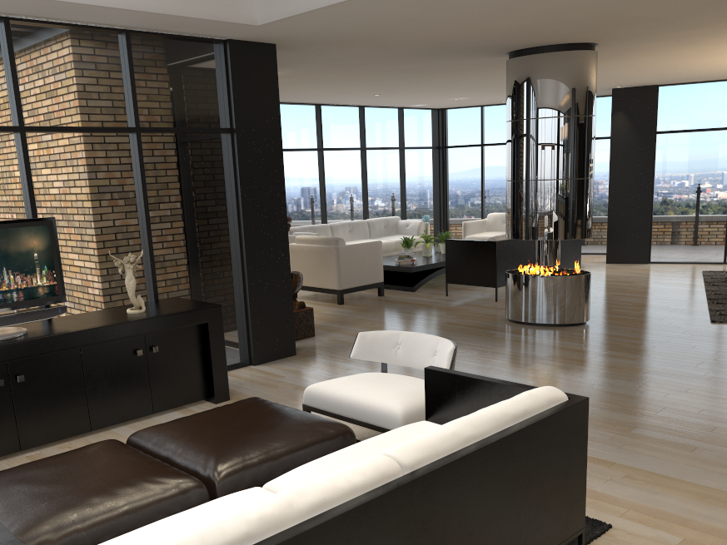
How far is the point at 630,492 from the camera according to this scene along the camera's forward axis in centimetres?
365

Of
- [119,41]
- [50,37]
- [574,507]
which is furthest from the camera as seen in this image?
[119,41]

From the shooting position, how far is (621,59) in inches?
335

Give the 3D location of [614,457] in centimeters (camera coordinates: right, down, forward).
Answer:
(143, 105, 412)

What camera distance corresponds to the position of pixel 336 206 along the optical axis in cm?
1261

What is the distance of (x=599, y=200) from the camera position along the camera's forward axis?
43.8ft

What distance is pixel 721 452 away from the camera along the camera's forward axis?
4.13 meters

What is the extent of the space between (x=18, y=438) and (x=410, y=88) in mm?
7523

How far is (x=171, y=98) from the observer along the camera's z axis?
19.4 ft

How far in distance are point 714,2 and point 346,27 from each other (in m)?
2.71

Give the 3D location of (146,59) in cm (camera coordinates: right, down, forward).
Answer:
(-165, -161, 576)

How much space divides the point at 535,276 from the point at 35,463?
5.55m

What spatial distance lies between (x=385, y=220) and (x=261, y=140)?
6.68 m

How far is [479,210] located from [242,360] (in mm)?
8623

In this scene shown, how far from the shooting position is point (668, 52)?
26.8 ft

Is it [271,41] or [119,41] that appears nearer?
[119,41]

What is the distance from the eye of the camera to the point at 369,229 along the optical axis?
41.6 ft

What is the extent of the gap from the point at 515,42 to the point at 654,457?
4.31 m

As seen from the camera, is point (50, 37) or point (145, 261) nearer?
point (50, 37)

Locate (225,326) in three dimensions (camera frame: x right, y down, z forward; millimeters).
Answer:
(-1206, 473, 6386)

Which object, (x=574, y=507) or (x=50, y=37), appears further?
(x=50, y=37)

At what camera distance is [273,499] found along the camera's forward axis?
6.29ft

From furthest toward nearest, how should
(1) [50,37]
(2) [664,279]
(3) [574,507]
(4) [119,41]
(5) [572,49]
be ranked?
(2) [664,279] → (5) [572,49] → (4) [119,41] → (1) [50,37] → (3) [574,507]
